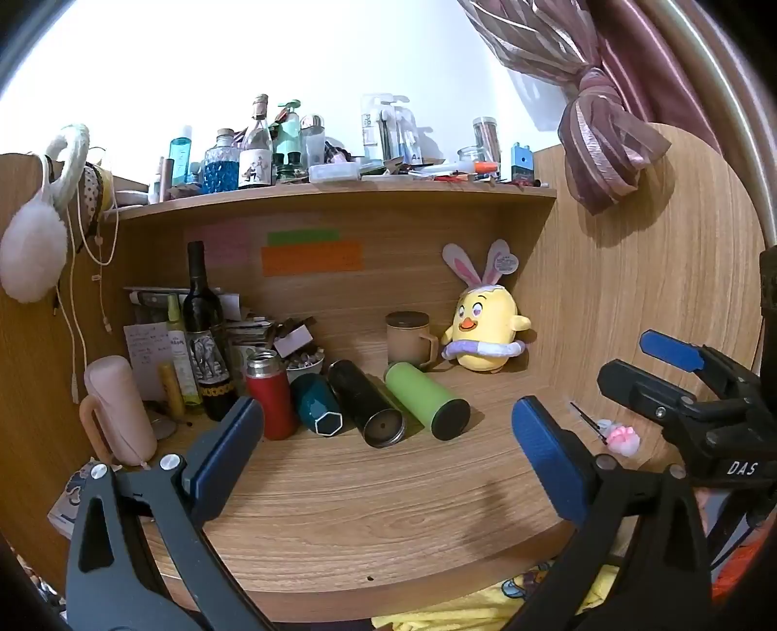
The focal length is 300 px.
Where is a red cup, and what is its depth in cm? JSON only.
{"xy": [270, 398], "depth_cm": 38.1}
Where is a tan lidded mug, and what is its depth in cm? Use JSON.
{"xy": [408, 338], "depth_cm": 58.5}
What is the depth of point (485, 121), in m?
0.530
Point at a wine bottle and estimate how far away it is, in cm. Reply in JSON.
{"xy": [204, 330], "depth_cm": 39.5}
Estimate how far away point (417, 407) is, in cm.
42.2
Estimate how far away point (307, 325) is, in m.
0.619
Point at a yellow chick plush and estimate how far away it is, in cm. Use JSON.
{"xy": [486, 333], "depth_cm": 55.4}
